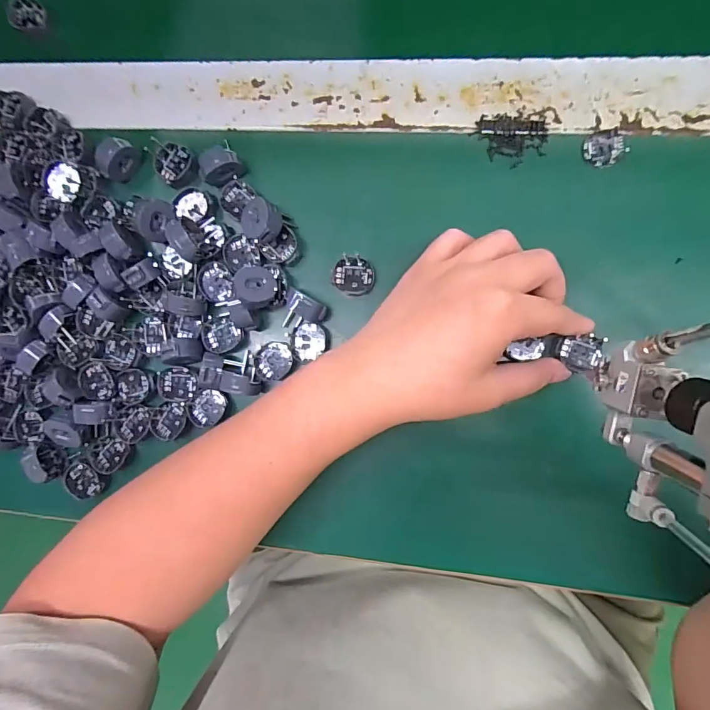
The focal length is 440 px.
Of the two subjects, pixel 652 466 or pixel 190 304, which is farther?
pixel 190 304

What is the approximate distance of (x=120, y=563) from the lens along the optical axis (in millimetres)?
255

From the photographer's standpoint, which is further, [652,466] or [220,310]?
[220,310]

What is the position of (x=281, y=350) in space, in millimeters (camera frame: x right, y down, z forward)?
(-52, -3, 309)

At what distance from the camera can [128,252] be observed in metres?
0.31

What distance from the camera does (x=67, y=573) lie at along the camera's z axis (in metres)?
0.26

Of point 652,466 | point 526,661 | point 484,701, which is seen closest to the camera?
point 652,466

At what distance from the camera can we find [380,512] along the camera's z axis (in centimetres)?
31.4

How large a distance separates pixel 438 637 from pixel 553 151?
1.101ft

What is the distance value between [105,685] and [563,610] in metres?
0.34

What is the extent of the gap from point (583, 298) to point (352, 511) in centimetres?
21.4

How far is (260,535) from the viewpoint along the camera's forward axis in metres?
0.29

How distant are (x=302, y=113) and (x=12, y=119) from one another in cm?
21.7

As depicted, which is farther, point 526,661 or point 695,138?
point 526,661

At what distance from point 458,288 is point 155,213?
0.21m

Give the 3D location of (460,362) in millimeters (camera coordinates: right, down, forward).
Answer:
(56, 4, 235)

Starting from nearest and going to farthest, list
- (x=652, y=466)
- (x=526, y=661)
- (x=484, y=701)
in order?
(x=652, y=466)
(x=484, y=701)
(x=526, y=661)

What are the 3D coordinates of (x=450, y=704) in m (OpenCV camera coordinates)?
(0.057, 0.207, 0.262)

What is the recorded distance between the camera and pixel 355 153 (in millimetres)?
306

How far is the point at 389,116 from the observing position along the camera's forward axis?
302mm

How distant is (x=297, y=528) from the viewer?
11.73 inches

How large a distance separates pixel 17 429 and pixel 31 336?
2.83 inches

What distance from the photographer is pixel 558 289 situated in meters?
0.26
